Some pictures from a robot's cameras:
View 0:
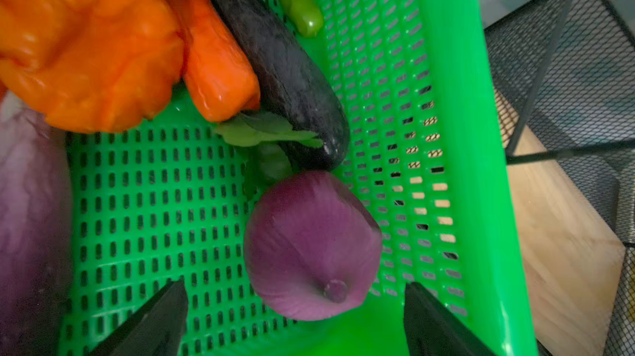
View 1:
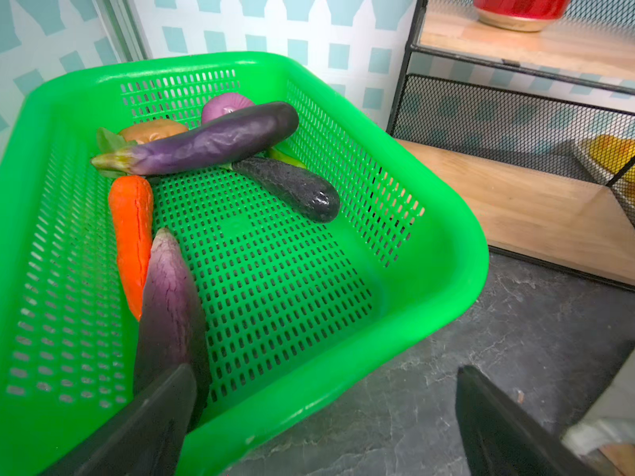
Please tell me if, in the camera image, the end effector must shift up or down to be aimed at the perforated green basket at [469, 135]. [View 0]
Up.

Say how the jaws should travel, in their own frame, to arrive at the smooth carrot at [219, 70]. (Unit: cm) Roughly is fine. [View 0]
Move 4 cm left, 7 cm up and 7 cm forward.

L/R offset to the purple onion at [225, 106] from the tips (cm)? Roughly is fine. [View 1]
11 cm left, roughly.

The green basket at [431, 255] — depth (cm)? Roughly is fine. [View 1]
Its depth is about 18 cm.

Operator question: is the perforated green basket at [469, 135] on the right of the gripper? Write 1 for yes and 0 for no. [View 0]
1

